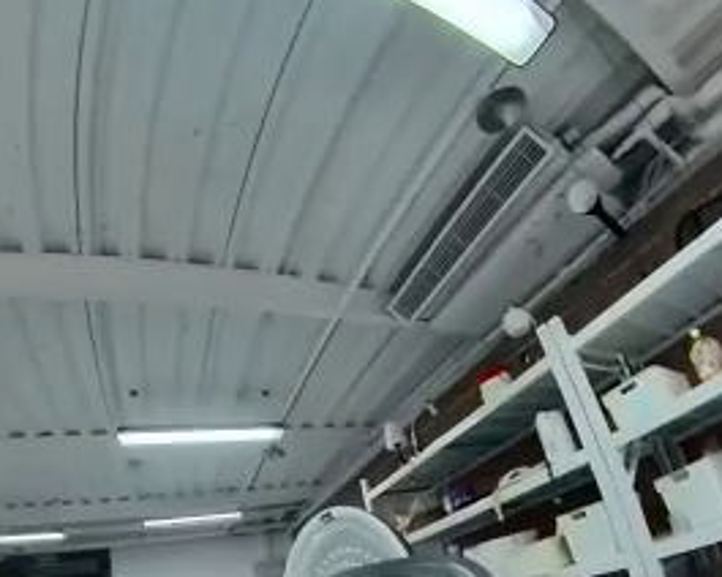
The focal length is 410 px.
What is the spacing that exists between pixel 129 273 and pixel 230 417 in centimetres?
189.8

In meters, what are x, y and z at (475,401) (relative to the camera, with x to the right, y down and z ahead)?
(0.779, 0.754, 2.696)

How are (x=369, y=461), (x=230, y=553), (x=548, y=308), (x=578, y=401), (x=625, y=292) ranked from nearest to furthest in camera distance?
(x=578, y=401), (x=625, y=292), (x=548, y=308), (x=369, y=461), (x=230, y=553)

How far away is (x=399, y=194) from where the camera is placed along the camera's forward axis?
212.9 centimetres

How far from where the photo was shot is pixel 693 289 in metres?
1.244

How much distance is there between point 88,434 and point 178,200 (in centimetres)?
245.5

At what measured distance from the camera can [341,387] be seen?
352.7 centimetres

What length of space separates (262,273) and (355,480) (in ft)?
9.633

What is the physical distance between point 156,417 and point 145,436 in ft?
2.194

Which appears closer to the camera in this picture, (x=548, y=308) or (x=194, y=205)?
(x=194, y=205)

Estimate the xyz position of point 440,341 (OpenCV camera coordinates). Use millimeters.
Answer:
(605, 396, 3174)

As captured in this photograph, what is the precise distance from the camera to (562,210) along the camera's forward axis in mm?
1888

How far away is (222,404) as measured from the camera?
3.301m

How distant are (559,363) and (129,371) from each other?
2693 mm

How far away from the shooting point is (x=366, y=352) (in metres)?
3.163

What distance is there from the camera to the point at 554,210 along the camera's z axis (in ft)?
6.170

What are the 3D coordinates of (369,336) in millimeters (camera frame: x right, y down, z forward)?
(55, 336, 3015)

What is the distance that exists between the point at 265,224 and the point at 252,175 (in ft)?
0.944

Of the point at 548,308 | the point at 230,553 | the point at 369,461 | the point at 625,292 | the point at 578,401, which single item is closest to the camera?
the point at 578,401

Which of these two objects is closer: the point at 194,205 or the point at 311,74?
the point at 311,74

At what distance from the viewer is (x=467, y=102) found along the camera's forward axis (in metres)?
1.575

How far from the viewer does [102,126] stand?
62.86 inches

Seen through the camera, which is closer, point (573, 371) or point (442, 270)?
point (573, 371)
